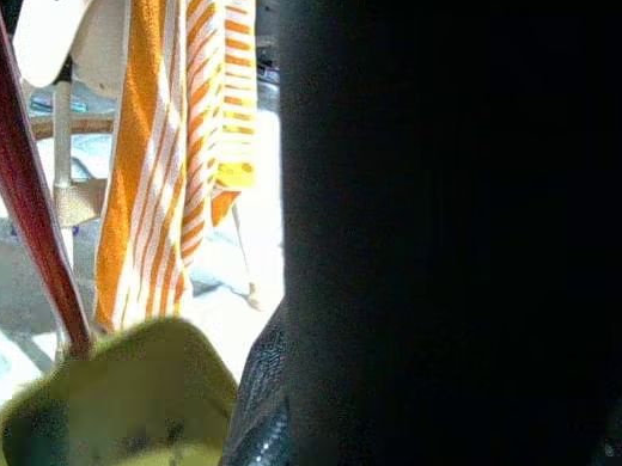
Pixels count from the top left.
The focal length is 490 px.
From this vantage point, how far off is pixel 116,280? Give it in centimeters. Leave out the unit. 97
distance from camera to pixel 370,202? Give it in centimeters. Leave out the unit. 5
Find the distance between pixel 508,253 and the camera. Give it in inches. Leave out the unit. 2
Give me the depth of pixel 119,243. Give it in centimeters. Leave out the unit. 95
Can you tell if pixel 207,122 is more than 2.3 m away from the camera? nope
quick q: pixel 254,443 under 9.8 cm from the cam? yep
